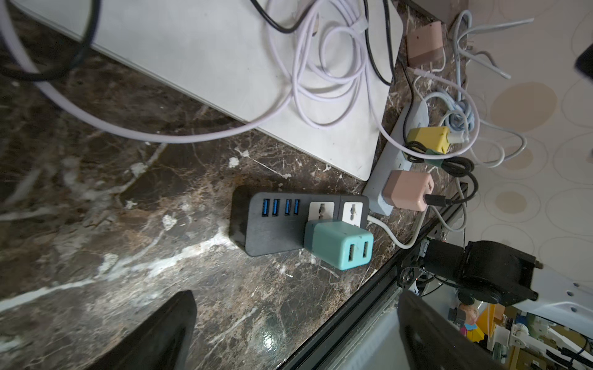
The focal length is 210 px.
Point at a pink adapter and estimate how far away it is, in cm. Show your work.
Position in the image: (409, 190)
Endpoints: (404, 209), (411, 171)
Size in the image = sqrt((411 - 404)**2 + (209 - 171)**2) = 39 px
Actual size ~ 4.5 cm
Depth = focal length * actual size / size in the image = 210 * 4.5 / 39 = 24.2 cm
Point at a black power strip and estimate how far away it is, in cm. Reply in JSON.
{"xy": [282, 224], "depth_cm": 17.3}
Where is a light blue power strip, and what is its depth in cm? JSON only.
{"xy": [379, 189], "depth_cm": 26.6}
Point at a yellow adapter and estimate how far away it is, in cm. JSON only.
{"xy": [427, 135], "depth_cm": 27.3}
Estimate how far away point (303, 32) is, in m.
0.175
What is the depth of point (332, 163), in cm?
22.7
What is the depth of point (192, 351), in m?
0.169
